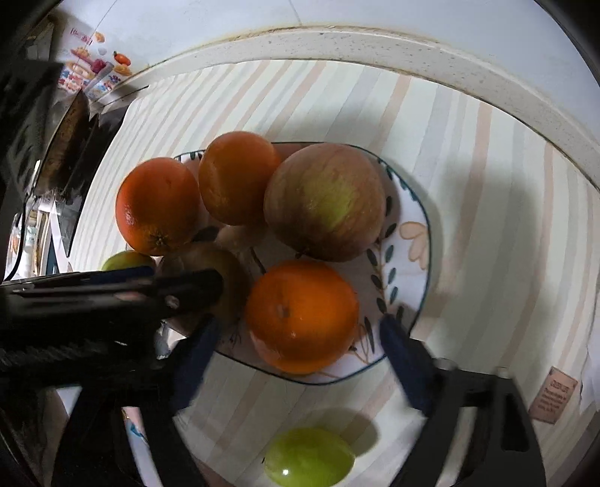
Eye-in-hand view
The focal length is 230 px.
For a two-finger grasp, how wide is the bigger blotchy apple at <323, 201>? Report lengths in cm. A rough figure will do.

Around 6 cm, I'd say.

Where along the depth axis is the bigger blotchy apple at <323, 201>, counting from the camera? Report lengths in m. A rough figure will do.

It's 0.10 m away.

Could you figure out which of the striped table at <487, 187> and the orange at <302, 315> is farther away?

I think the striped table.

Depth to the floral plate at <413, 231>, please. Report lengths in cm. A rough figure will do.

The floral plate at <413, 231> sits about 12 cm away.

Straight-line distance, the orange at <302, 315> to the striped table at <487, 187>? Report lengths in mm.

Best guess: 164 mm.

